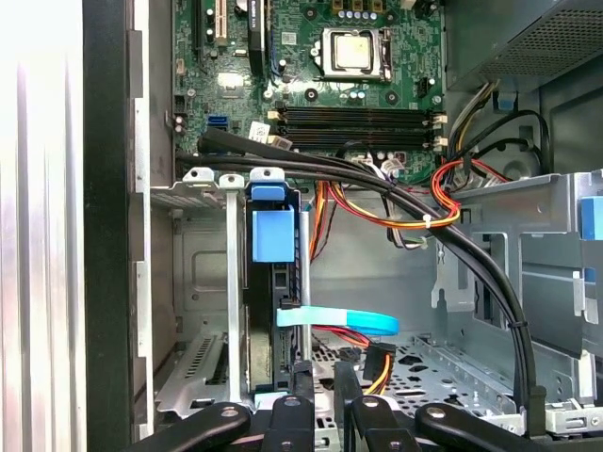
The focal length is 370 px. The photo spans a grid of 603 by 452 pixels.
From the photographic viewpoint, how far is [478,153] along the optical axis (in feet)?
1.173

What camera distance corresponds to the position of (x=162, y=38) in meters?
0.294

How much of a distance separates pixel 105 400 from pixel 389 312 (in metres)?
0.259

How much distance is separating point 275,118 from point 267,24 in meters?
0.072

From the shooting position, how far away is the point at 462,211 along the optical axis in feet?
1.054

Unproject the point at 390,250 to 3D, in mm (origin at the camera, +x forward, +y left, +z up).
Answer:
(360, -86, -20)

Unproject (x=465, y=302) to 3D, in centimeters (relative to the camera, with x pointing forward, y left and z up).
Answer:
(30.5, -13.5, -5.9)

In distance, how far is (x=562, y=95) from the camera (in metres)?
0.342

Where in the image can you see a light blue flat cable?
[344, 323]

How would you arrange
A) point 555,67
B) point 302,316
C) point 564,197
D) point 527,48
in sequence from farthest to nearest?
point 555,67 → point 527,48 → point 564,197 → point 302,316

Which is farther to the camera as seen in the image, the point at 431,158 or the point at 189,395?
the point at 431,158

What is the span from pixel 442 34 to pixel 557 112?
132 millimetres

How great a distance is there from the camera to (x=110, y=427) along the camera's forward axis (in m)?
0.164

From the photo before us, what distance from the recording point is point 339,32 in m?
0.334

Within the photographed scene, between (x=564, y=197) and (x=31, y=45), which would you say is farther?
(x=31, y=45)

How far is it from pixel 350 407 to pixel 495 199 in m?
0.220

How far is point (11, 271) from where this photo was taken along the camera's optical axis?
1.058 ft

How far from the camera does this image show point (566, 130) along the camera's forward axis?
1.108 ft
